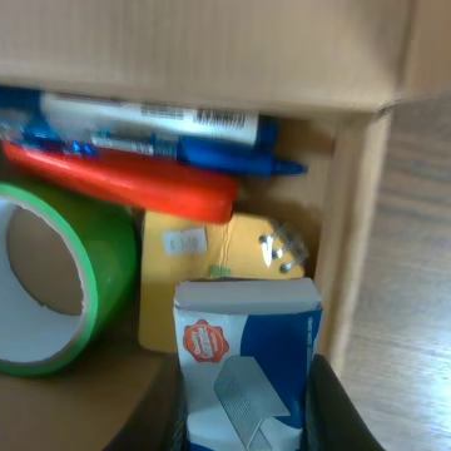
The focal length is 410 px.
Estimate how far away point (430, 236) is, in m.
0.196
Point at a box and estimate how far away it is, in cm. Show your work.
Position in the image: (248, 320)
Endpoints: (181, 368), (310, 363)
Size in the image = sqrt((310 - 181)^2 + (368 - 363)^2) = 129 px
True size ≈ 2.6 cm
Distance = focal length * true size / size in the image = 410 * 2.6 / 129 = 8.3 cm
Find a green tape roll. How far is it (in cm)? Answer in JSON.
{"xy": [23, 338], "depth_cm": 20.4}
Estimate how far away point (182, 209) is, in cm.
18.0
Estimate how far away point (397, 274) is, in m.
0.203
